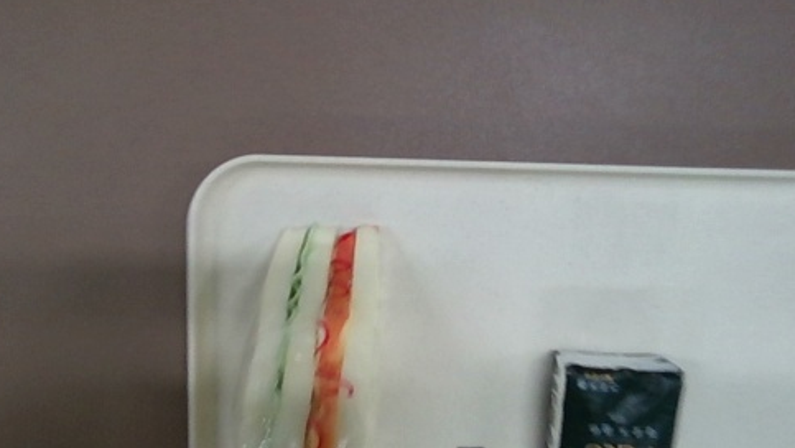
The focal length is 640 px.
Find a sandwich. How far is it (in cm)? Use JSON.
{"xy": [308, 396], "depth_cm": 25.7}
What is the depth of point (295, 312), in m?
0.283
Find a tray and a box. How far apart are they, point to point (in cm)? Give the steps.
Tray: at (479, 256), depth ≈ 31.0 cm
Box: at (613, 434), depth ≈ 29.3 cm
Gap across the image ≈ 10.0 cm
Depth gap = 31.0 − 29.3 = 1.7 cm
Distance = √(gap across the image² + depth gap²) = √(10.0² + 1.7²) = 10.1 cm
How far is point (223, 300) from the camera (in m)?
0.319
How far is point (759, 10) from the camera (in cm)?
29.0
